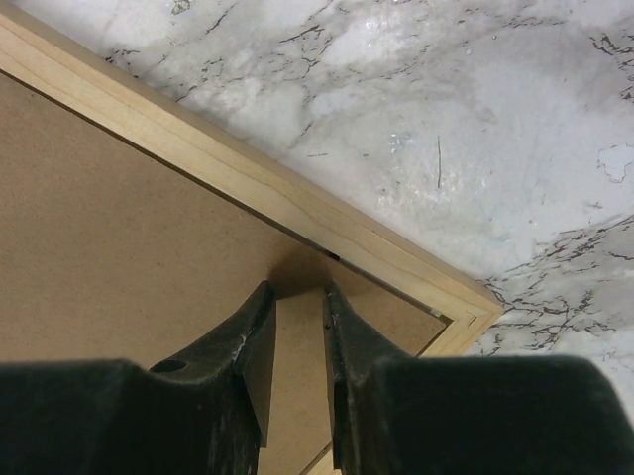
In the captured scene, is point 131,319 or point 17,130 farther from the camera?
point 131,319

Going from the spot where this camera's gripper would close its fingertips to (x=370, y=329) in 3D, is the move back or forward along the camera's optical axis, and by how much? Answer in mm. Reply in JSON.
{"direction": "back", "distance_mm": 52}

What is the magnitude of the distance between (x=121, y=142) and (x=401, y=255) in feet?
0.363

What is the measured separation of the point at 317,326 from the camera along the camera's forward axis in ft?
0.555

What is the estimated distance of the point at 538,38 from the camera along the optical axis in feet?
0.420

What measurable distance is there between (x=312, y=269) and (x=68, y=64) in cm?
10.8

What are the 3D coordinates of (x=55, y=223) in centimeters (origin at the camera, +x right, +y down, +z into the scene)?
(-10.1, -0.7, 14.7)

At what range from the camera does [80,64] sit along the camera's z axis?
0.121m

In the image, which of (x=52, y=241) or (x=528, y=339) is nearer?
(x=52, y=241)

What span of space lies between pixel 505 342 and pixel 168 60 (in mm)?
185

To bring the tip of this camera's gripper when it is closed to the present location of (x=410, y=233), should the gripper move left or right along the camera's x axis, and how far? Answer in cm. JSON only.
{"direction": "right", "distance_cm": 4.3}

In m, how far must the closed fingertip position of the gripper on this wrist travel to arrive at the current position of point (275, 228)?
0.027

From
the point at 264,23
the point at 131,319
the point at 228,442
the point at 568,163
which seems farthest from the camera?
the point at 131,319

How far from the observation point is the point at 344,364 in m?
0.076

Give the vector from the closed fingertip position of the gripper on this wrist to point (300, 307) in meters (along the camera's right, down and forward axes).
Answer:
(-0.002, 0.009, 0.016)

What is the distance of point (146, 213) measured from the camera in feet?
0.480

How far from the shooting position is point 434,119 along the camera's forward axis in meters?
0.139

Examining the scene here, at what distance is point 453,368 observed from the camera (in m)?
0.034

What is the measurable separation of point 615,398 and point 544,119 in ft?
0.440

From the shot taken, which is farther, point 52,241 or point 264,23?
point 52,241

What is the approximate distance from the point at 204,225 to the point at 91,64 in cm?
6.4

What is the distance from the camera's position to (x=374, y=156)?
144mm

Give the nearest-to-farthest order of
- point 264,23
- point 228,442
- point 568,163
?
point 228,442 < point 264,23 < point 568,163

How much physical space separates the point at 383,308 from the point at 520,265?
2.43 inches

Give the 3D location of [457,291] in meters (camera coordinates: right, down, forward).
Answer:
(0.057, 0.021, 0.160)

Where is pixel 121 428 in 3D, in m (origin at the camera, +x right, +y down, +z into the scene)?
(-0.021, 0.020, 0.040)

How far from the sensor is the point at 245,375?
83 mm
